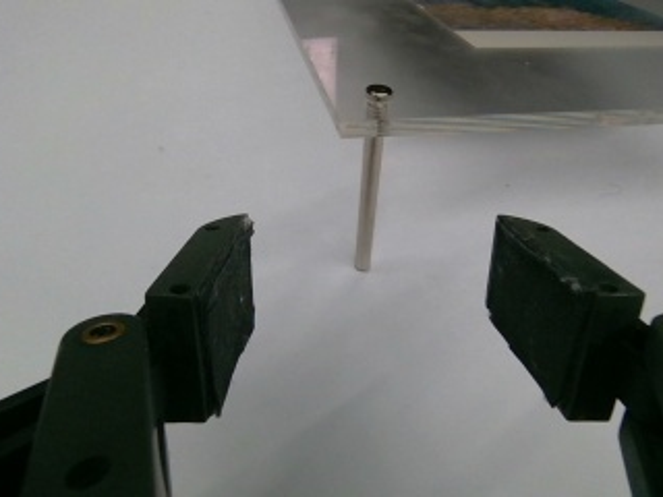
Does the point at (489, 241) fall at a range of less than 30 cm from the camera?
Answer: yes
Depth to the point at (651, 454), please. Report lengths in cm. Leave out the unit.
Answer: 6.3
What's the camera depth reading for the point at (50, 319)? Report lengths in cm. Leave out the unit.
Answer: 15.1
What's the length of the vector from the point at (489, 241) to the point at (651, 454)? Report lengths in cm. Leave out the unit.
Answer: 13.5
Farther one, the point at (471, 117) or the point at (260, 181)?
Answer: point at (260, 181)
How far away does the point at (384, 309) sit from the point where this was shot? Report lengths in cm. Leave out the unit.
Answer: 16.6
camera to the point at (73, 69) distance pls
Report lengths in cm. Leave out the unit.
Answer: 24.2
